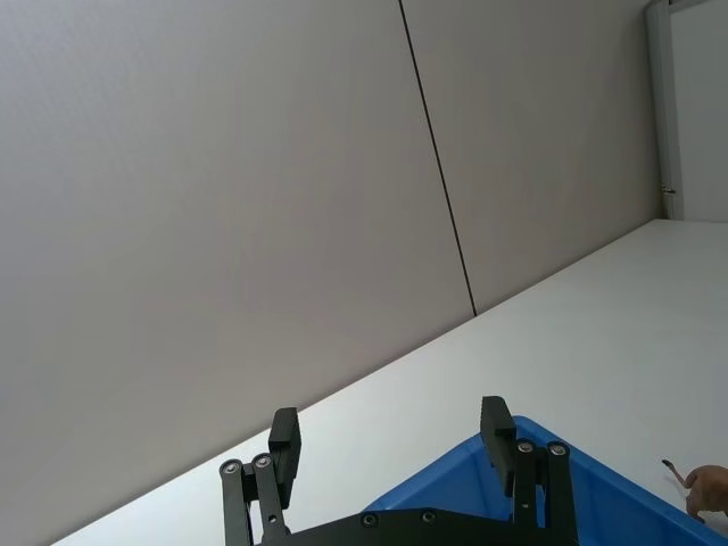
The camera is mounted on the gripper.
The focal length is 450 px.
Seen from the camera, the surface at (538, 346) lies at a depth of 536 mm.
In camera coordinates, the surface at (291, 514) has a depth of 396 mm.
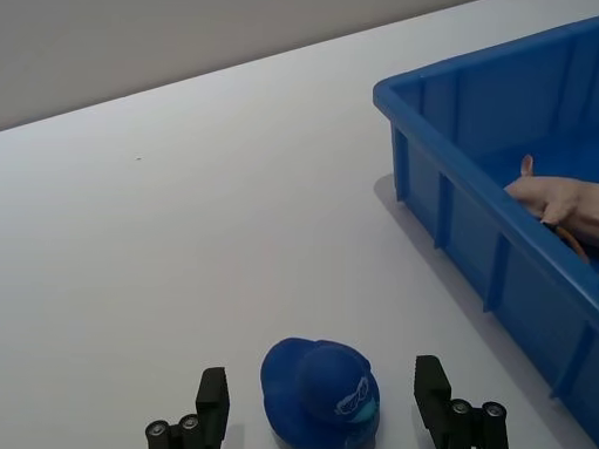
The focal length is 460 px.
Seen from the camera, the surface at (94, 246) lies at a depth of 281 mm.
In camera coordinates, the surface at (572, 13) has a depth of 452 mm.
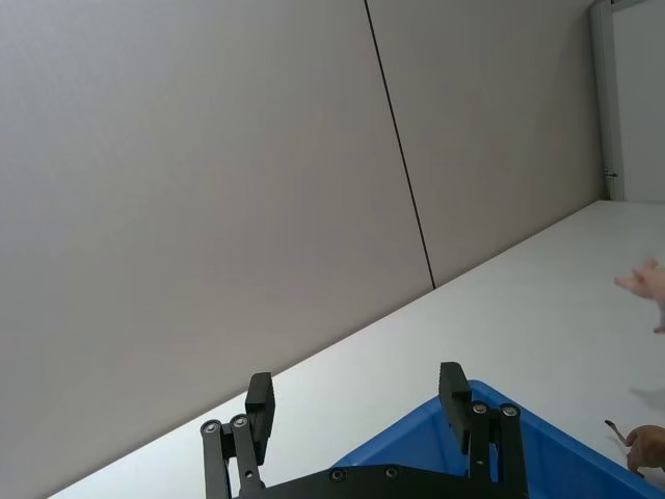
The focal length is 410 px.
Seen from the camera, the surface at (455, 232) lies at a depth of 659 mm.
In camera coordinates, the surface at (543, 143) has a depth of 713 mm.
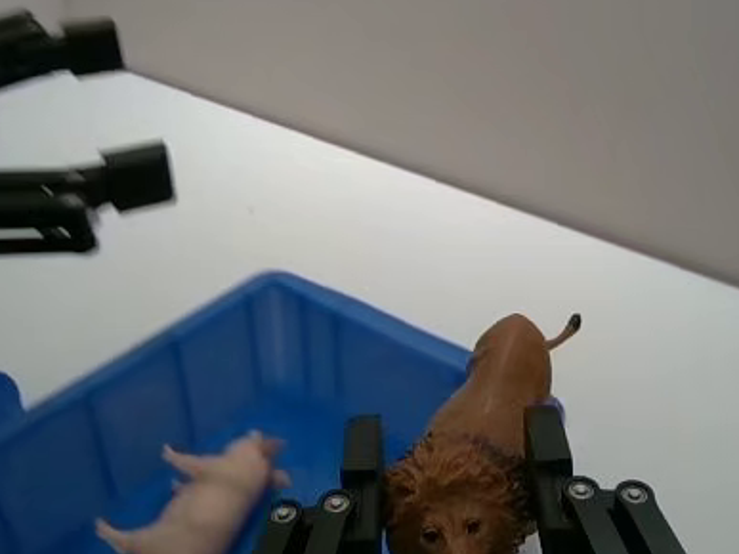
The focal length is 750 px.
Seen from the camera, the surface at (331, 140) lies at a depth of 724 mm.
In camera coordinates, the surface at (285, 425) has a depth of 404 mm.
